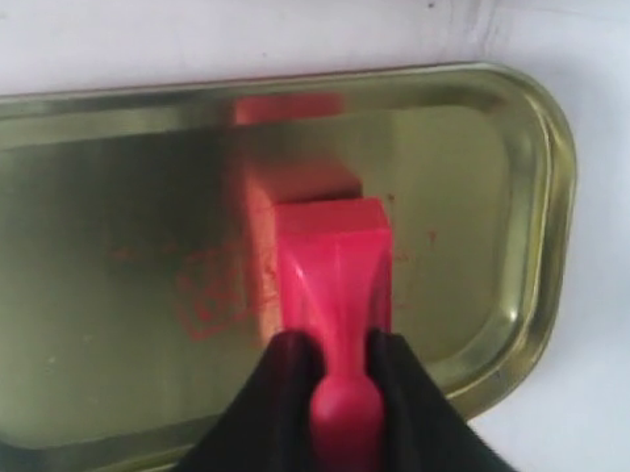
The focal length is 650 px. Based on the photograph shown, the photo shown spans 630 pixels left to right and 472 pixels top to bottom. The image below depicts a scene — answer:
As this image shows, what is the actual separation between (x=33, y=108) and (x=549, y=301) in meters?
0.118

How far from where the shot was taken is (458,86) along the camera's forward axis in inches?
5.08

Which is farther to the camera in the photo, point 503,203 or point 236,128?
point 503,203

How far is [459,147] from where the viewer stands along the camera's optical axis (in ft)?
0.448

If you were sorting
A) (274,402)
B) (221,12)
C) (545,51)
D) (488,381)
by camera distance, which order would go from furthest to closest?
1. (488,381)
2. (545,51)
3. (221,12)
4. (274,402)

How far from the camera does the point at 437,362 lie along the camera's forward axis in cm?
16.0

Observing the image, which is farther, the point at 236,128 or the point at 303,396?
the point at 236,128

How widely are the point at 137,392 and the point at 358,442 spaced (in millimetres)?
60

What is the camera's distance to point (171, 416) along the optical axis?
0.142m

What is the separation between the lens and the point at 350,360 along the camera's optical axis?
3.96 inches

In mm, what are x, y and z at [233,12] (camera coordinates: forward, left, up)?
(113, 14, 39)

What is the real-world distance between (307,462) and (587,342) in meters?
0.104

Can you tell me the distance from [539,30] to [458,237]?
0.047 metres

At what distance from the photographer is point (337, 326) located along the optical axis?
104 mm

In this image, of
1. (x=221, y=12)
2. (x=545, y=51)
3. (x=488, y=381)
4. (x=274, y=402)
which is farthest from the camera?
(x=488, y=381)

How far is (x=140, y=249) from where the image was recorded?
0.125 meters

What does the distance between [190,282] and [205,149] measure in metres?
0.028

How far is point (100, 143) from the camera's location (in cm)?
11.5

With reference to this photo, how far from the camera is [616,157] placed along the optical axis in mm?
150

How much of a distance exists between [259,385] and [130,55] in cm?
6.0

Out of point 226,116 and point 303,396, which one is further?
point 226,116

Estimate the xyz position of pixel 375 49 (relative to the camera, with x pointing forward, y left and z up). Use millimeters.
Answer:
(123, -12, 36)

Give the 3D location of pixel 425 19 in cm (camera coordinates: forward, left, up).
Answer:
(12.4, -2.1, 4.2)
